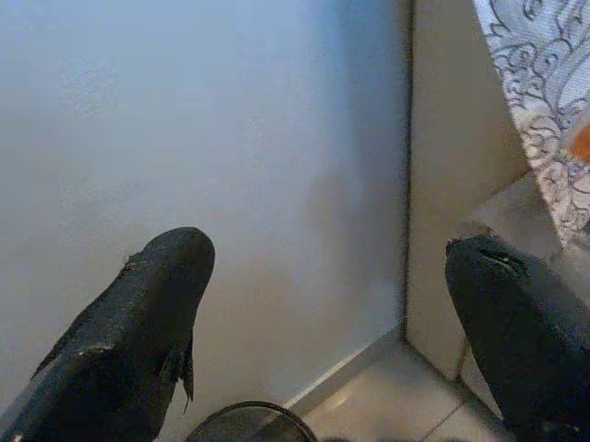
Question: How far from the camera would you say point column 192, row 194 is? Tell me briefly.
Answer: The depth is 15.0 inches.

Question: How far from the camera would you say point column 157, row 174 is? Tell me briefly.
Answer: The depth is 13.7 inches.

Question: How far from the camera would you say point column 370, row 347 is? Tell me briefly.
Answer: The depth is 32.4 inches.

